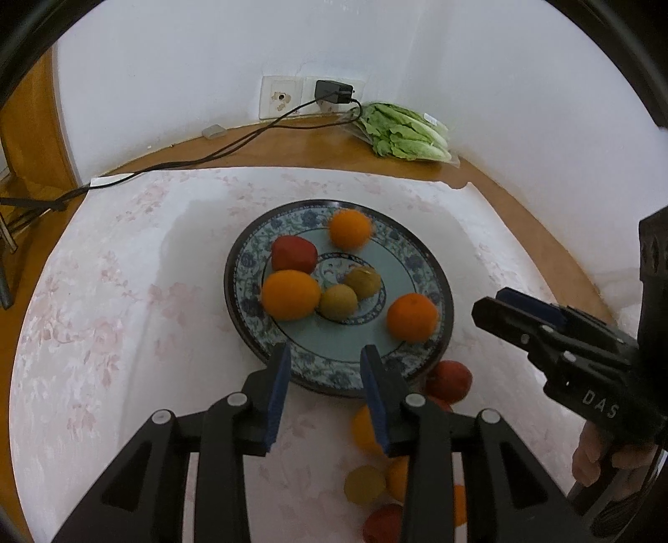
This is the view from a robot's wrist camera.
Let me know the depth of the spot at pixel (222, 392).
[a] 14 centimeters [b] 4 centimeters [c] 7 centimeters
[a] 14 centimeters
Let me know the depth of the red fruit at (293, 253).
[a] 6 centimeters [b] 12 centimeters [c] 8 centimeters [d] 17 centimeters
[d] 17 centimeters
Let me know the depth of the blue-patterned plate at (240, 279).
[a] 17 centimeters [b] 33 centimeters
[a] 17 centimeters
Let me know the depth of the spot at pixel (304, 436).
[a] 13 centimeters [b] 7 centimeters
[a] 13 centimeters
Let me know the depth of the charger at (332, 91).
[a] 38 centimeters [b] 74 centimeters
[a] 38 centimeters
